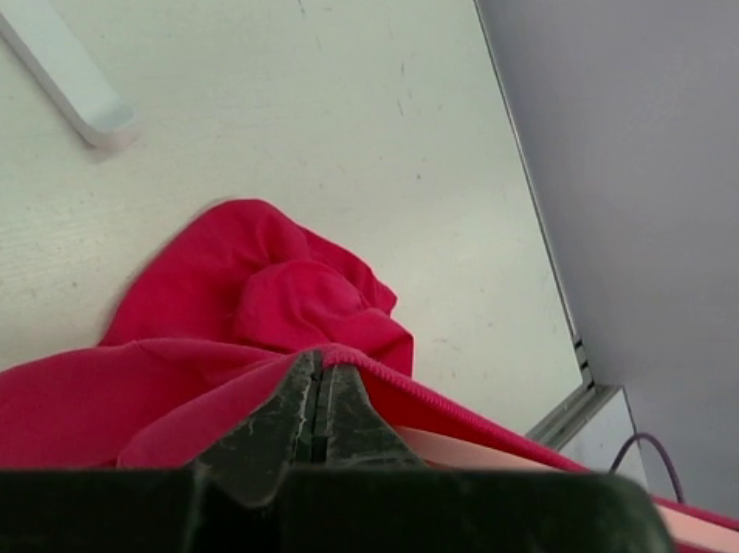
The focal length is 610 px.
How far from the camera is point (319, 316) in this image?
41.1cm

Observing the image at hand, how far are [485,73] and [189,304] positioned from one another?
477mm

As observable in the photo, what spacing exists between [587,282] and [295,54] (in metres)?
0.491

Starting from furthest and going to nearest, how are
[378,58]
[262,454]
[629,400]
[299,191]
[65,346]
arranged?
1. [629,400]
2. [378,58]
3. [299,191]
4. [65,346]
5. [262,454]

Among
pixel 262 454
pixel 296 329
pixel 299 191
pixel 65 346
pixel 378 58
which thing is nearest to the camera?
pixel 262 454

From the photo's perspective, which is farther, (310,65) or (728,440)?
(728,440)

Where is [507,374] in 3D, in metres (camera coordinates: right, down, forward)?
(0.148, 0.105, 0.656)

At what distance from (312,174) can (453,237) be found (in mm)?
183

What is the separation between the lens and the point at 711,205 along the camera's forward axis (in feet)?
2.248

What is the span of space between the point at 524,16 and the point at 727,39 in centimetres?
22.6

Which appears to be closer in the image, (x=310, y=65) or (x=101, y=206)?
(x=101, y=206)

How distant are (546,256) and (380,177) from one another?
11.09 inches

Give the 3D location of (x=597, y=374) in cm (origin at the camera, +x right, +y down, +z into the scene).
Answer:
(31.0, 13.3, 83.2)

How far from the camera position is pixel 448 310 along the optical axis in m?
0.604

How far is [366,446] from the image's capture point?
0.087 metres

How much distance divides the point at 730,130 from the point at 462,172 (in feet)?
0.937

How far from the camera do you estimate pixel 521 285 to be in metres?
0.698

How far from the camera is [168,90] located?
427 millimetres

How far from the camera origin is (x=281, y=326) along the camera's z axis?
39.5 centimetres

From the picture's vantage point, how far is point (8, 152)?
1.145ft

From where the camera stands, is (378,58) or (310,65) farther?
(378,58)

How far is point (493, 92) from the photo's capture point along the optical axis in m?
0.717

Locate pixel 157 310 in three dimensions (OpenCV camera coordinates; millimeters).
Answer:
(-135, 22, 381)
